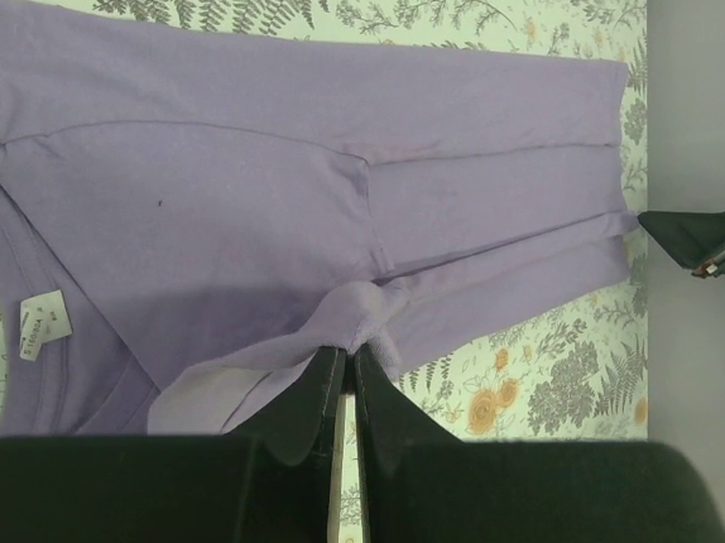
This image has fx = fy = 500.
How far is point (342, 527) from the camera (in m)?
0.105
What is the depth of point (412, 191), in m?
0.405
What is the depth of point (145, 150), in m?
0.277
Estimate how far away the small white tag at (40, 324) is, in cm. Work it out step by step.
Physical span ~ 2.4 cm
Edge pixels: (33, 297), (46, 343)
Span in the image = sqrt((46 - 33)**2 + (343 - 297)**2) = 48 px
Distance from the camera = focal length * physical span / span in the image = 500 * 2.4 / 48 = 25.0 cm
